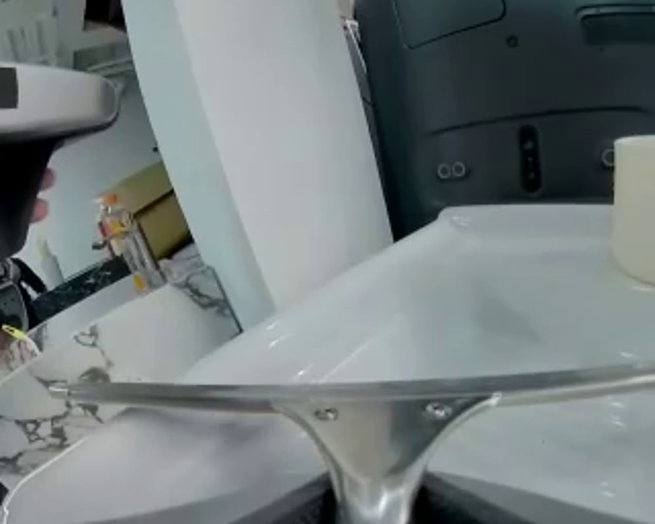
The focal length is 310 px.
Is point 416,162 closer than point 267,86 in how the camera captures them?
No

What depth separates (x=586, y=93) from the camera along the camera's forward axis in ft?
0.912

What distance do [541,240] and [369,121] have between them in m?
0.353

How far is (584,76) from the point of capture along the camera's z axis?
27.3 cm

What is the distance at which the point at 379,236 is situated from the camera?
1.585 ft

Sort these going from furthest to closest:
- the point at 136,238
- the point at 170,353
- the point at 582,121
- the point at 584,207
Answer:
the point at 136,238
the point at 170,353
the point at 582,121
the point at 584,207

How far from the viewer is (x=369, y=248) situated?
0.470 m

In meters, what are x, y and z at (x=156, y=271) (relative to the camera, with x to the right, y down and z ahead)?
(-0.349, 0.010, 0.610)

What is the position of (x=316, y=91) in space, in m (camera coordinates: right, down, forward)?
(-0.019, -0.225, 0.398)

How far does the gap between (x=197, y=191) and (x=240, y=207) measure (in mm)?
108

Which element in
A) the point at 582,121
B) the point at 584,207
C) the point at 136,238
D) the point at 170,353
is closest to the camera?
the point at 584,207

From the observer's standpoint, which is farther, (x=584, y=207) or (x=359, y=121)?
(x=359, y=121)

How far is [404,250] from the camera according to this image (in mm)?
286

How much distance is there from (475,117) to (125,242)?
2.149 ft

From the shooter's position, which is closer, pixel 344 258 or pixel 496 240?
pixel 496 240

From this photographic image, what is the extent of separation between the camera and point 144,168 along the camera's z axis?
1.472 meters

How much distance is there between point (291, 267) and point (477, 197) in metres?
0.283

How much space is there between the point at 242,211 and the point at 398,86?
0.313 m

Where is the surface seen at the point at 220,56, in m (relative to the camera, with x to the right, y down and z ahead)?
(-0.120, -0.225, 0.316)

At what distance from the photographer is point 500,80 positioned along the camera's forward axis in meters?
0.344

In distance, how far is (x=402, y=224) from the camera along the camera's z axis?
54.3 cm

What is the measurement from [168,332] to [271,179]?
0.269m

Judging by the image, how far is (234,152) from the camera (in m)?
0.335
